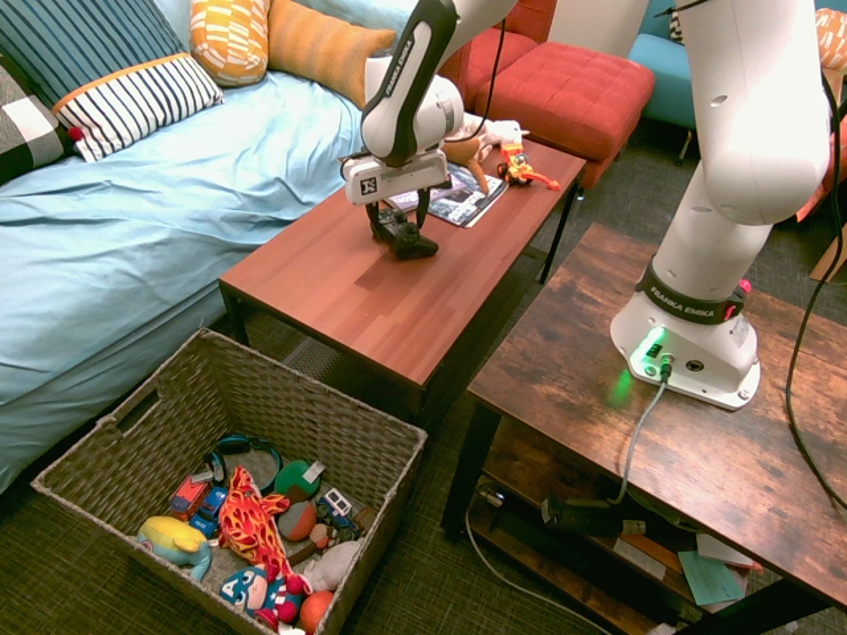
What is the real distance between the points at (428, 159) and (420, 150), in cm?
18.7
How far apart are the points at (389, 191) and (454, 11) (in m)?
0.385
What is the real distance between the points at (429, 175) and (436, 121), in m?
0.207
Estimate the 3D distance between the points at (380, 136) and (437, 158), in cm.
23.0
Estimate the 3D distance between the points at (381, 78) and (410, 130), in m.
0.140
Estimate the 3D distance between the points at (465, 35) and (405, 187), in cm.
35.9
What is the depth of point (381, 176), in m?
0.945
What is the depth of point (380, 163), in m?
0.925
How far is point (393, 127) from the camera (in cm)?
74.0
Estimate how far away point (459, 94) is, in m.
0.810
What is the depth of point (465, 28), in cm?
63.9
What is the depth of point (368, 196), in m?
0.956
